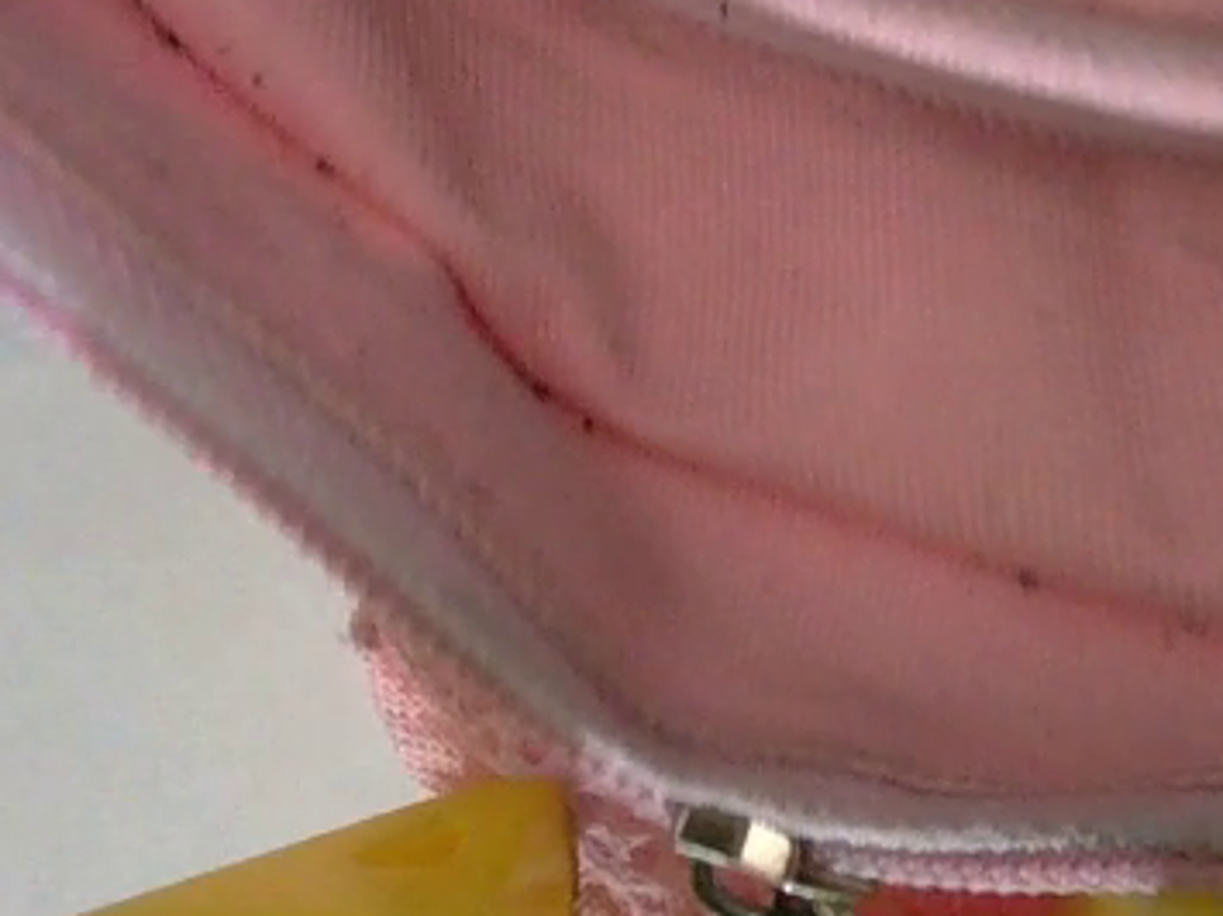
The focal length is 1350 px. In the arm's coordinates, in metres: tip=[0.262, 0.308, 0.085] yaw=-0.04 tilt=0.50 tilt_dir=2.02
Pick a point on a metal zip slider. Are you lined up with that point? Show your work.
Metal zip slider: pixel (749, 859)
Spot straight below the gripper: (811, 846)
Error right in the picture ≈ 0.000 m
Error up in the picture ≈ 0.004 m
Picture right, in the arm's axes = (cos(yaw), sin(yaw)) = (cos(-0.04), sin(-0.04)) = (0.999, -0.040)
Picture up, in the arm's axes = (-sin(yaw), cos(yaw)) = (0.040, 0.999)
Move = error right × picture right + error up × picture up = 0.000 × (0.999, -0.040) + 0.004 × (0.040, 0.999) = (0.000, 0.004) m
Target = tip + move = (0.262, 0.308) + (0.000, 0.004) = (0.262, 0.312) m
Length of the move = √(0.000² + 0.004²) = 0.004 m
Lined up (within 0.02 m)? 0.004 < 0.02, so yes
